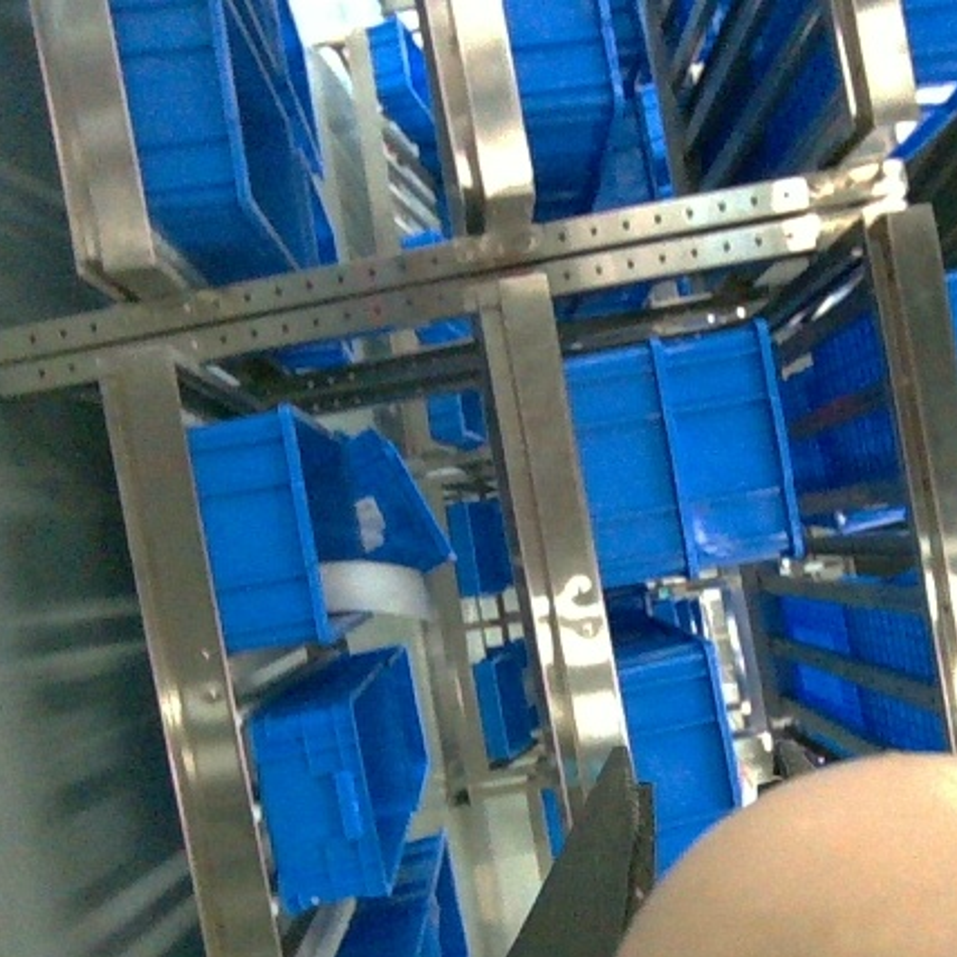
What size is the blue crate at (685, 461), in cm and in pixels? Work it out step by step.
Real size ≈ 33.8 cm
Opposite edges: (665, 342), (703, 567)
Apparent size = √((703 - 665)² + (567 - 342)²) = 228 px
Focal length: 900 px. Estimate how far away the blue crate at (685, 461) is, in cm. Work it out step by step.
Distance = focal length × real size / apparent size = 900 × 33.8 / 228 = 133.4 cm
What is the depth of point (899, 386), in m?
1.265
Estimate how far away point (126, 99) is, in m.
1.286
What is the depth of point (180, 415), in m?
1.269
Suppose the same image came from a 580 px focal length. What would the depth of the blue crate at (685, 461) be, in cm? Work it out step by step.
Distance = focal length × real size / apparent size = 580 × 33.8 / 228 = 86.0 cm
